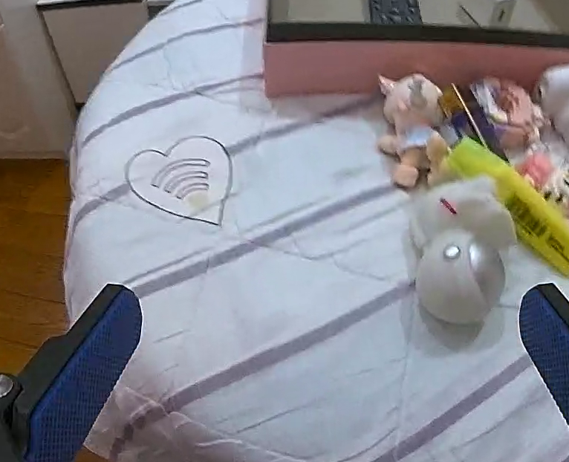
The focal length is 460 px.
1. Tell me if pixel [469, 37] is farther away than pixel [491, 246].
yes
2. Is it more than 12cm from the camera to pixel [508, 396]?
yes
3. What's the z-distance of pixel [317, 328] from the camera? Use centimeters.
Around 22.1cm.
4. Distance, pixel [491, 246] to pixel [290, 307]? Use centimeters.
10.3cm
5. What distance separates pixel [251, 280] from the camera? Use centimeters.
Around 23.6cm.
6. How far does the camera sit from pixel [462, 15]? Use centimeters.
The camera is 35.8cm from pixel [462, 15].
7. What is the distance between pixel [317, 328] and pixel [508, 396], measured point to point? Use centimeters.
Roughly 10.1cm.
